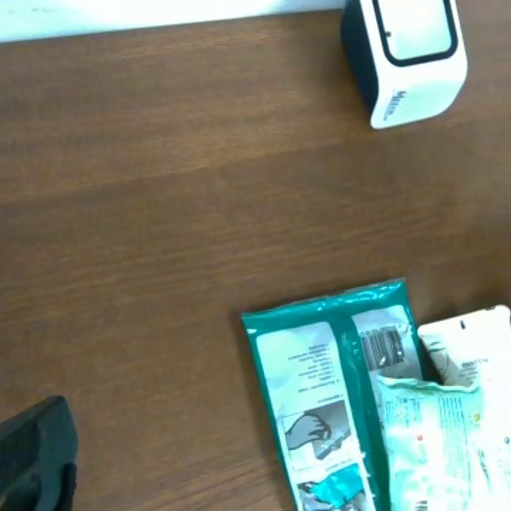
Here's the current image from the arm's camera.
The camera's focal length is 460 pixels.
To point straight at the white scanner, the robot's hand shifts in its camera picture up.
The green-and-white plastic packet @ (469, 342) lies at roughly 37.5 cm from the camera.
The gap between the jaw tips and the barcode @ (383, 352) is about 29.0 cm.
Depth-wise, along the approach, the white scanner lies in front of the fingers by 35.8 cm.
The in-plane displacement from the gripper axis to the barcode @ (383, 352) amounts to 6.4 cm right and 16.2 cm down.
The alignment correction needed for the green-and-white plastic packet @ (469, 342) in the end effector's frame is 13.4 cm right and 15.6 cm down.
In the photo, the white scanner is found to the right of the gripper.
